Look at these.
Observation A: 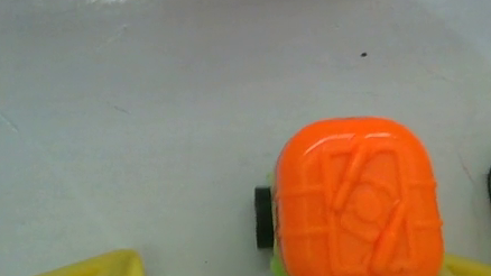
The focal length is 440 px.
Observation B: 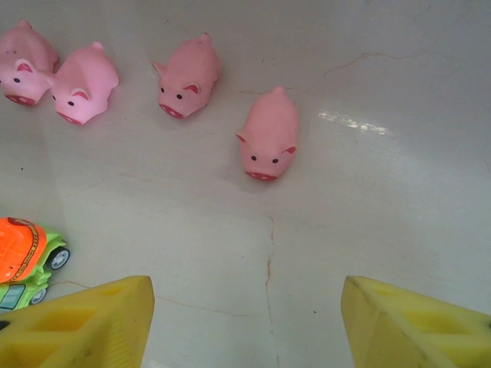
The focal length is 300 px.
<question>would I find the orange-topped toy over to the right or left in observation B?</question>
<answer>Left.</answer>
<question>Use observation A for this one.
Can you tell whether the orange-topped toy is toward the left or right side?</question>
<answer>Right.</answer>
